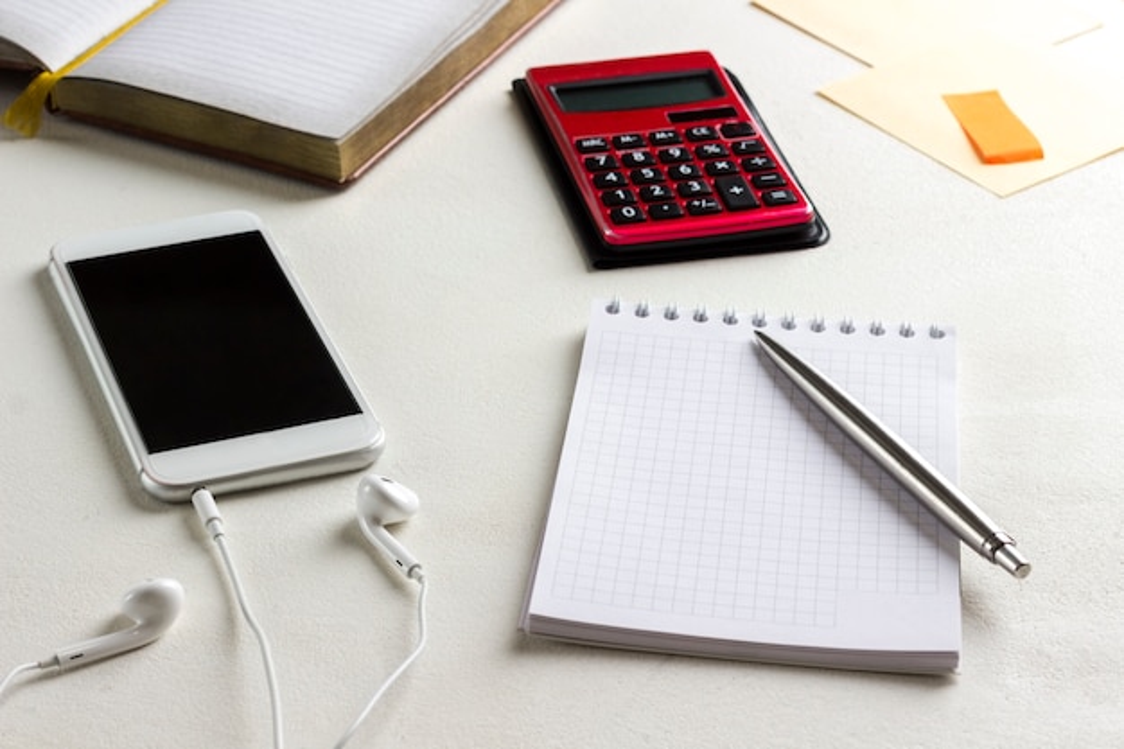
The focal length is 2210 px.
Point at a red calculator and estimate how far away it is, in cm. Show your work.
Location: (667, 160)
Endpoints: (512, 85), (825, 239)
Apparent size = √((825 - 512)² + (239 - 85)²) = 349 px
Physical size ≈ 11.4 cm
Distance = focal length · physical size / apparent size = 2210 · 11.4 / 349 = 72.2 cm
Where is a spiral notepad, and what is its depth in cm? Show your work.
Location: (749, 496)
Endpoints: (559, 471), (954, 539)
Apparent size = √((954 - 559)² + (539 - 471)²) = 401 px
Physical size ≈ 11.0 cm
Distance = focal length · physical size / apparent size = 2210 · 11.0 / 401 = 60.6 cm
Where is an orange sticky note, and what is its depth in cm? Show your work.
Location: (993, 128)
Endpoints: (945, 94), (1035, 158)
Apparent size = √((1035 - 945)² + (158 - 94)²) = 110 px
Physical size ≈ 3.8 cm
Distance = focal length · physical size / apparent size = 2210 · 3.8 / 110 = 76.3 cm
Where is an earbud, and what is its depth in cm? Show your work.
Location: (144, 629)
Endpoints: (45, 667), (182, 590)
Apparent size = √((182 - 45)² + (667 - 590)²) = 157 px
Physical size ≈ 4.0 cm
Distance = focal length · physical size / apparent size = 2210 · 4.0 / 157 = 56.3 cm
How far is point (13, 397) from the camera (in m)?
0.65
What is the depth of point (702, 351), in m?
0.66
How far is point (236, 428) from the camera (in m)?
0.62
